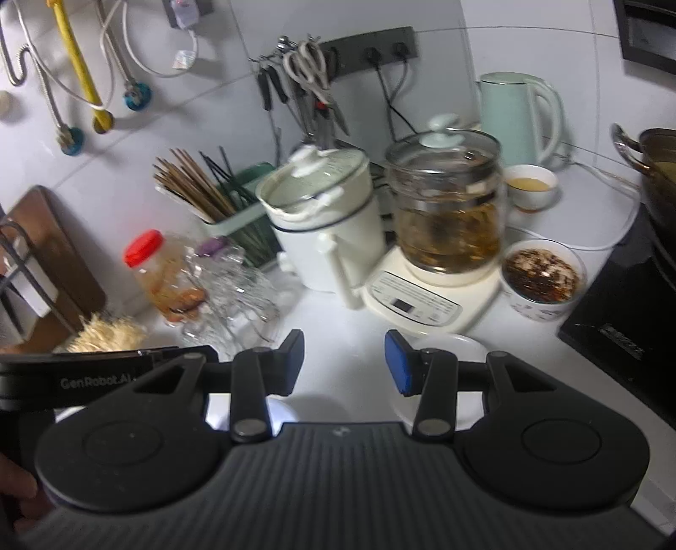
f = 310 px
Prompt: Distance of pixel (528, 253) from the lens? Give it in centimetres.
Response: 39.1

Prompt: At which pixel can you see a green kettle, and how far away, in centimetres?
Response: (518, 114), 51.6 centimeters

